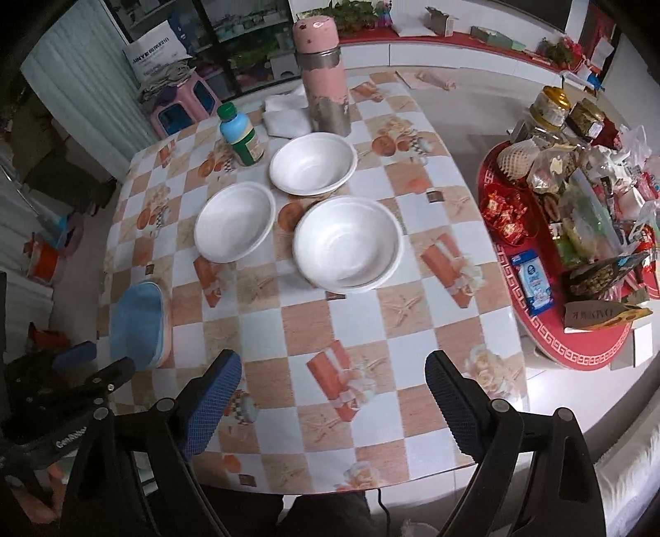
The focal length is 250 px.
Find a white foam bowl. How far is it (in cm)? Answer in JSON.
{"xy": [347, 241], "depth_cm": 34.7}
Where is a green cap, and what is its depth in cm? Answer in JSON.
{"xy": [227, 112], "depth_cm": 30.3}
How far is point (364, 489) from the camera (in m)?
0.25
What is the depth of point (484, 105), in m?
1.12
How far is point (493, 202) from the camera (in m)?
0.50
